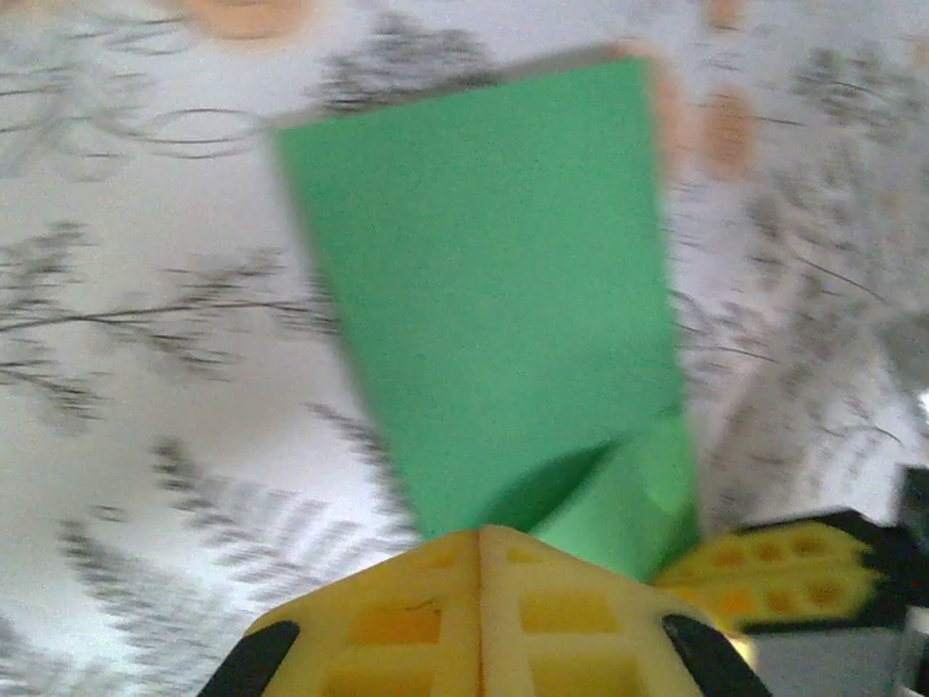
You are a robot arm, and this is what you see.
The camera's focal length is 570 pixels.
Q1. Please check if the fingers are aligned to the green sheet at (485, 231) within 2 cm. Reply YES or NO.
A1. NO

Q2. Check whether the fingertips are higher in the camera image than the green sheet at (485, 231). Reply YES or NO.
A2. NO

